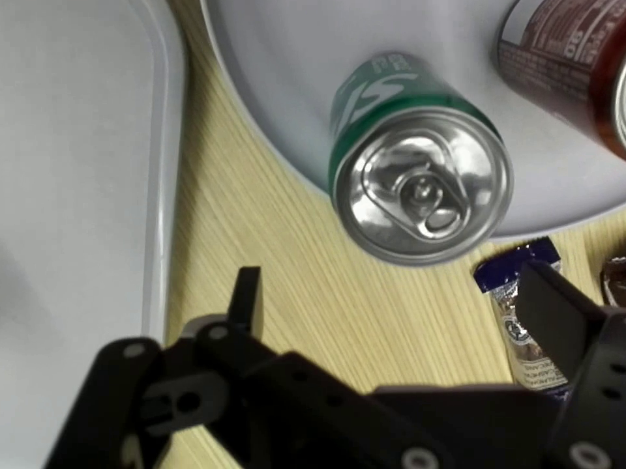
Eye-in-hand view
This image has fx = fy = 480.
| deeper object, the surface at (320, 329) vs the green can at (417, 172) | the surface at (320, 329) |
| measured distance the green can at (417, 172) to the surface at (417, 81) | 3.5 centimeters |
| the surface at (208, 335) camera depth | 11.1 centimeters |
| Distance (the surface at (443, 209), the surface at (208, 335)) | 7.9 centimeters |
